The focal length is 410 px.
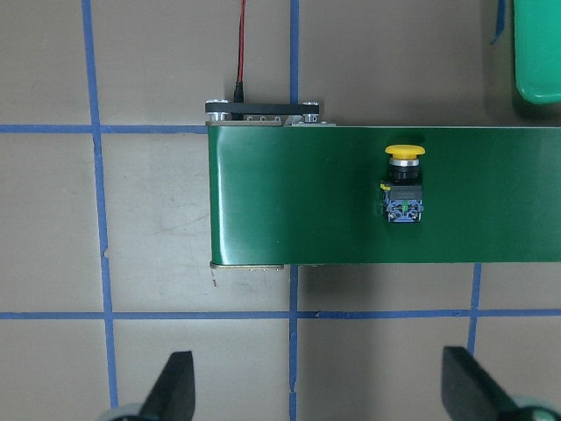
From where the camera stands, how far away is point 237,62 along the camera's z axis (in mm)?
480

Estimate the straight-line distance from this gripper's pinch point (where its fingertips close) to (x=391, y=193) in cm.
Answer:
28.7

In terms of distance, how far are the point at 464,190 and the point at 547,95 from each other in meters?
0.16

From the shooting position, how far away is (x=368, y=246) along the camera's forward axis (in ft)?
1.46

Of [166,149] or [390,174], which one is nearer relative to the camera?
[390,174]

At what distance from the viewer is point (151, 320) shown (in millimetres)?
529

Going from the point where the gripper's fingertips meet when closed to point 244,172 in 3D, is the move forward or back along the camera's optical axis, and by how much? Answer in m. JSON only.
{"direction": "forward", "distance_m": 0.270}

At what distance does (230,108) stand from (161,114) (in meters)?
0.11

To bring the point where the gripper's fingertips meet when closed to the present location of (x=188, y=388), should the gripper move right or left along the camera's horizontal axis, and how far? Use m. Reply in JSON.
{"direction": "left", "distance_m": 0.045}

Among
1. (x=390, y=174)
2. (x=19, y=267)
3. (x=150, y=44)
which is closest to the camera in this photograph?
(x=390, y=174)

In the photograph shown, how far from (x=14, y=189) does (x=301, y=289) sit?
378 mm

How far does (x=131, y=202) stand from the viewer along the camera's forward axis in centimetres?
50.4

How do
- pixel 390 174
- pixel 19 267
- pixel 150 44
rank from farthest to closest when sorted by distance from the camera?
1. pixel 19 267
2. pixel 150 44
3. pixel 390 174

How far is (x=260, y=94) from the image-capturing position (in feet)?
1.60

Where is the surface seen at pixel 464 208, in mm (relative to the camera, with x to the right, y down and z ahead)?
(197, -4, 443)

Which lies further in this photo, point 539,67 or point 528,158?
point 539,67

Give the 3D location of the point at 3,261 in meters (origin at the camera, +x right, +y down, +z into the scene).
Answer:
(-0.353, 0.063, 0.512)

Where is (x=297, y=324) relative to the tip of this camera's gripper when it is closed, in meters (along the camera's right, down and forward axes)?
(0.007, 0.091, 0.374)

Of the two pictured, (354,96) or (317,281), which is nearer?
(354,96)

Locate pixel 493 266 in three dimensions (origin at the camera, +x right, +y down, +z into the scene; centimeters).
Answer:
(27.3, 7.0, 52.8)

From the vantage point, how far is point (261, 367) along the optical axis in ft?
1.78

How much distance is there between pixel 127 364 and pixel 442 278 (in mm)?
429

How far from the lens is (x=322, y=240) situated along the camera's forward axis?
0.44 m

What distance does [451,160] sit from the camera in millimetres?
436

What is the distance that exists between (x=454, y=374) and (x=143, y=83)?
0.46 meters

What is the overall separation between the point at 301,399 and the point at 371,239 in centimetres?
26.0

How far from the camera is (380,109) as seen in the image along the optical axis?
493mm
